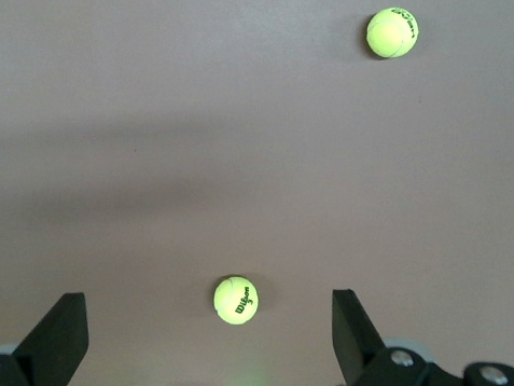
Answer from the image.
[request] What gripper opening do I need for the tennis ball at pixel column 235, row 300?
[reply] 0.069 m.
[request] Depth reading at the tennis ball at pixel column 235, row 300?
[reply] 0.619 m.
